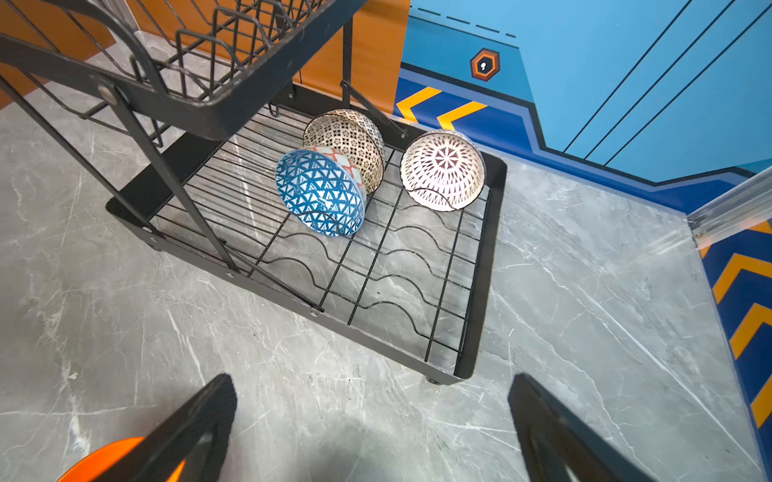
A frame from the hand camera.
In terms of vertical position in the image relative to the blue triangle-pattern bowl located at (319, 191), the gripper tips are further down.
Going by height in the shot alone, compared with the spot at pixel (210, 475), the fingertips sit higher.
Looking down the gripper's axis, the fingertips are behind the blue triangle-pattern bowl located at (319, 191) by 24 centimeters.
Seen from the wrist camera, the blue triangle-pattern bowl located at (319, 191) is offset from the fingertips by 7 centimeters left.
